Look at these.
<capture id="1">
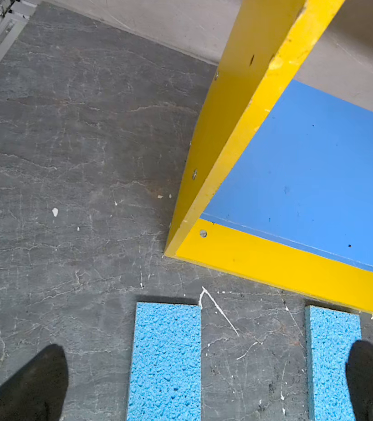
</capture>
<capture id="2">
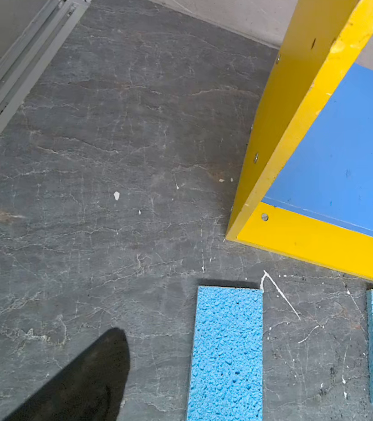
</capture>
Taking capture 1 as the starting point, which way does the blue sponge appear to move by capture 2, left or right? Right.
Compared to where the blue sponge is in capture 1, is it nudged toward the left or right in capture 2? Right.
